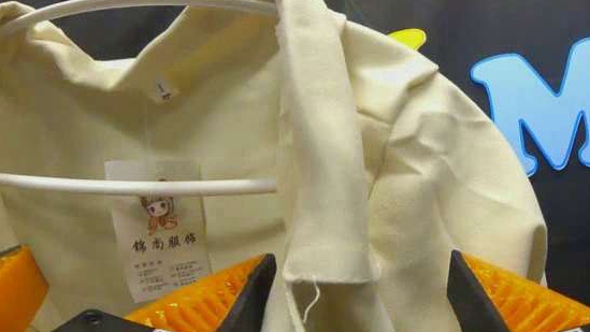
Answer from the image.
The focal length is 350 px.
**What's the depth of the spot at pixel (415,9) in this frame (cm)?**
70 cm

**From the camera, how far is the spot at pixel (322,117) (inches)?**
4 in

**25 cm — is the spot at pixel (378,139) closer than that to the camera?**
Yes

